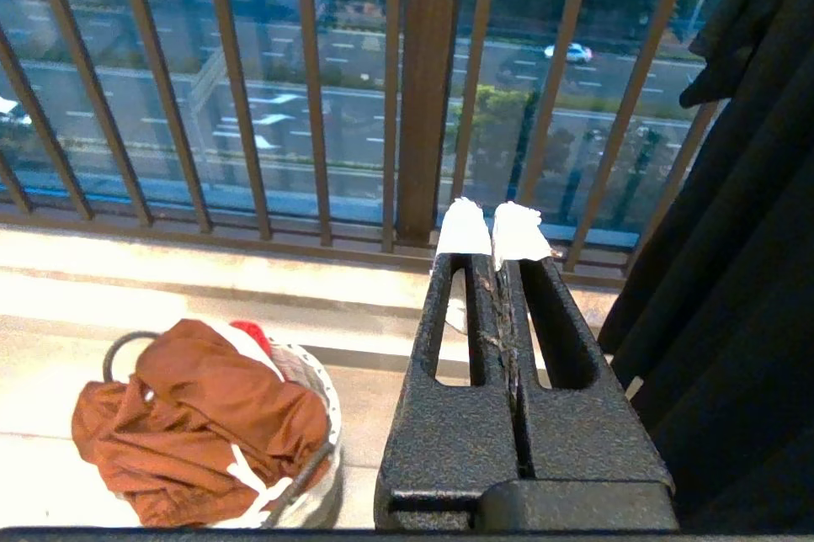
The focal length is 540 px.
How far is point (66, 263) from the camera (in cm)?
114.6
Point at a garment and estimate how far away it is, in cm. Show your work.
Location: (205, 407)
Edges: (144, 349), (254, 501)
Size in the image = √((254 − 144)² + (501 − 349)²) = 188 px
Real size ≈ 28.2 cm
Depth = focal length × real size ÷ size in the image = 540 × 28.2 ÷ 188 = 81.0 cm
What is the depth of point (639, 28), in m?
0.81
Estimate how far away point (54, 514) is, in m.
1.07
